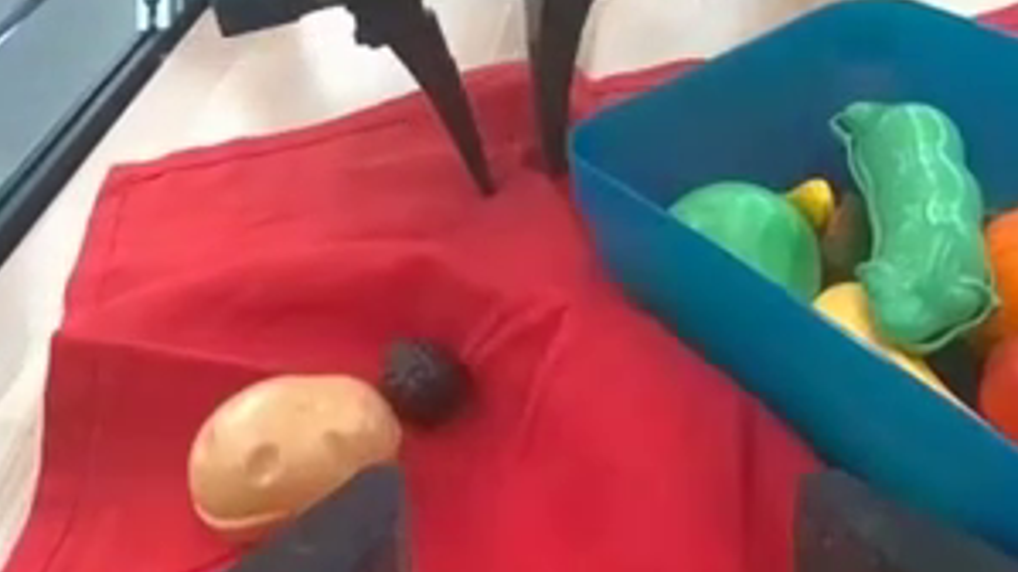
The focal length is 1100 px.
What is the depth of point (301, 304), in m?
0.373
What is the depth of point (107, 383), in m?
0.362
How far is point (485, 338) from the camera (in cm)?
35.1
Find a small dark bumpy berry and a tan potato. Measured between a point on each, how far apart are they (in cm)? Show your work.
Small dark bumpy berry: pixel (427, 379), depth: about 32.0 cm
Tan potato: pixel (304, 430), depth: about 29.3 cm
Gap across the image: about 3.3 cm
Depth gap = 32.0 - 29.3 = 2.7 cm
Distance = sqrt(gap across the image^2 + depth gap^2) = sqrt(3.3^2 + 2.7^2) = 4.3 cm
